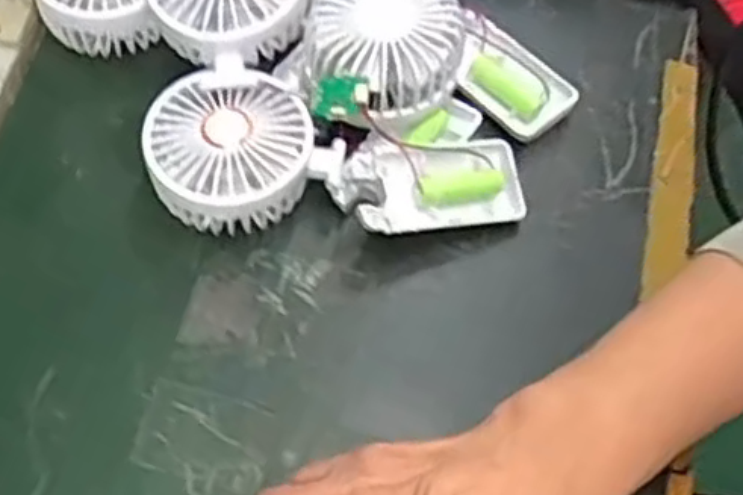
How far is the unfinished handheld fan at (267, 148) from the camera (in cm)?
45.9
